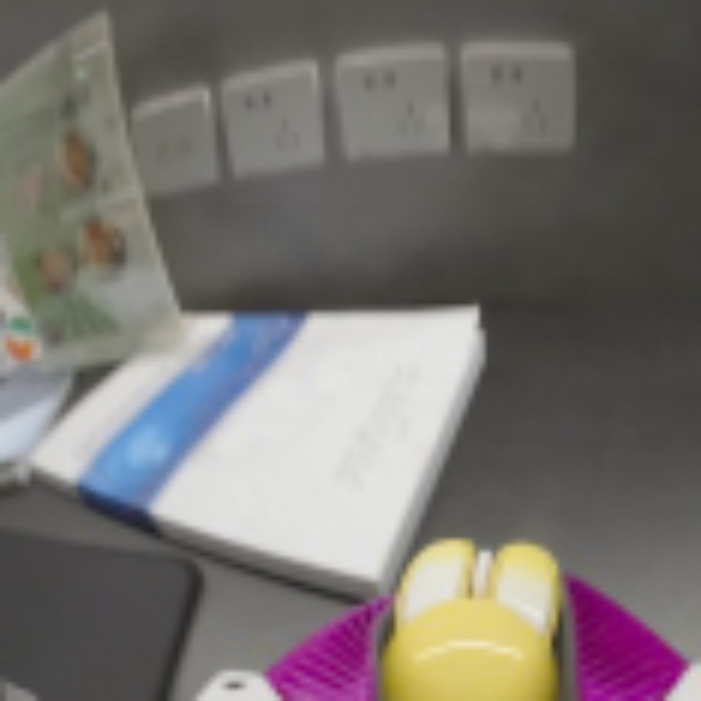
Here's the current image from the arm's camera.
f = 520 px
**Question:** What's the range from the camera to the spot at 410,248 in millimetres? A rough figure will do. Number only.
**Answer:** 452

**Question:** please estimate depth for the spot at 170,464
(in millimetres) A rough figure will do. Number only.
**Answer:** 306

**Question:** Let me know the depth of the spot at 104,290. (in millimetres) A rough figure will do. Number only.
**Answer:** 449

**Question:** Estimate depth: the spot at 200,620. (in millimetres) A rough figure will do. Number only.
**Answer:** 231

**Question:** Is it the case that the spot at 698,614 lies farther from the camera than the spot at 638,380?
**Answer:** no

